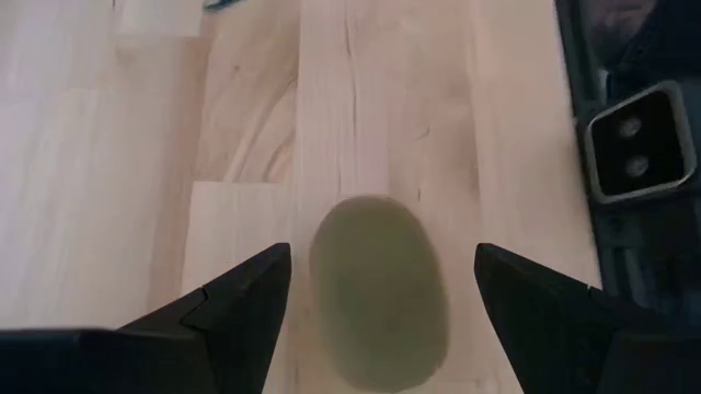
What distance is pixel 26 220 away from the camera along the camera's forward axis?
154 mm

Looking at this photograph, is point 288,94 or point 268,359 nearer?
point 268,359

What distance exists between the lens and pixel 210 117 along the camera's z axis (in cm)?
17.3

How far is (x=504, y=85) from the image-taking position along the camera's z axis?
19.3 cm

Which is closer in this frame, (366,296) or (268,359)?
(268,359)

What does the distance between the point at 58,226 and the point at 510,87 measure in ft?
0.760

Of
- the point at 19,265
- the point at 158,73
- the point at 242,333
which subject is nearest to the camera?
the point at 242,333

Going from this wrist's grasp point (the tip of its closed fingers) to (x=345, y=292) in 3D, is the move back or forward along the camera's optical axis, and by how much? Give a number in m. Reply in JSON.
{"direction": "forward", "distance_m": 0.043}

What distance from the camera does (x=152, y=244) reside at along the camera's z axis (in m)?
0.157

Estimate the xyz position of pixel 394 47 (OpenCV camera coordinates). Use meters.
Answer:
(0.023, -0.083, 0.192)

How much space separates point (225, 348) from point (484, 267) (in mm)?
71

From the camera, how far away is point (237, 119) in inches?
6.86

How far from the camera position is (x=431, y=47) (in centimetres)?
19.4

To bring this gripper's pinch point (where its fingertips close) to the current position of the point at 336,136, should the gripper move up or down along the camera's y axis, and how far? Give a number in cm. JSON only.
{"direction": "up", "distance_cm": 5.1}

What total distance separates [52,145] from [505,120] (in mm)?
223

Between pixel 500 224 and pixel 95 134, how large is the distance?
19.9cm

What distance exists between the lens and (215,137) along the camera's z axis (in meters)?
0.171

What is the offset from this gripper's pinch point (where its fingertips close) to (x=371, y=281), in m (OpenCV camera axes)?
(-0.002, 0.016, 0.045)

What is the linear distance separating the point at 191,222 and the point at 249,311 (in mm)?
101

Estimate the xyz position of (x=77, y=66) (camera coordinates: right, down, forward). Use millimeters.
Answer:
(-137, -66, 174)

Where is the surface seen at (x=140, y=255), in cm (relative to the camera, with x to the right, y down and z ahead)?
(-9.4, 2.4, 15.5)

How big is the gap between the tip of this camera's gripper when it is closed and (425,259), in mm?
58

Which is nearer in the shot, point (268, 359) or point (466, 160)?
point (268, 359)

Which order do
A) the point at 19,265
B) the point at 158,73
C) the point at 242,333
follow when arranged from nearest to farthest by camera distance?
the point at 242,333, the point at 19,265, the point at 158,73

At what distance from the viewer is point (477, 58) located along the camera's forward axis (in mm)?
195

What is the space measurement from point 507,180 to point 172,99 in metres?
0.172

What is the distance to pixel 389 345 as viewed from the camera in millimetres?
148
